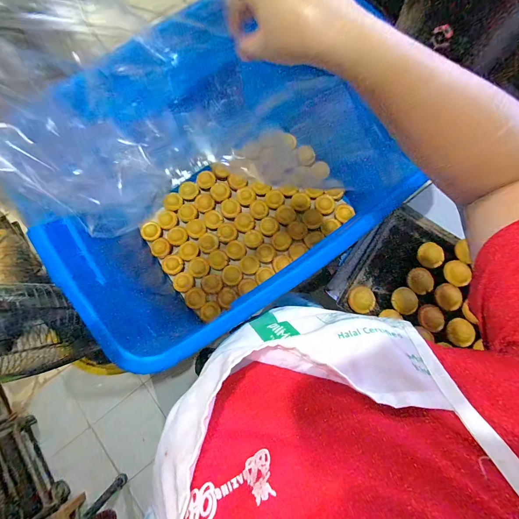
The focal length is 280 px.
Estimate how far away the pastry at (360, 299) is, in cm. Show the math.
Endpoints: (361, 285), (361, 314)
Actual size ≈ 7.2 cm
Apparent size = 314 - 285 = 29 px
Distance from the camera = focal length · actual size / apparent size = 280 · 7.2 / 29 = 69.5 cm
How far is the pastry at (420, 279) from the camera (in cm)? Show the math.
Endpoints: (406, 281), (434, 281)
Actual size ≈ 7.1 cm
Apparent size = 434 - 406 = 28 px
Distance from the camera = focal length · actual size / apparent size = 280 · 7.1 / 28 = 71.0 cm
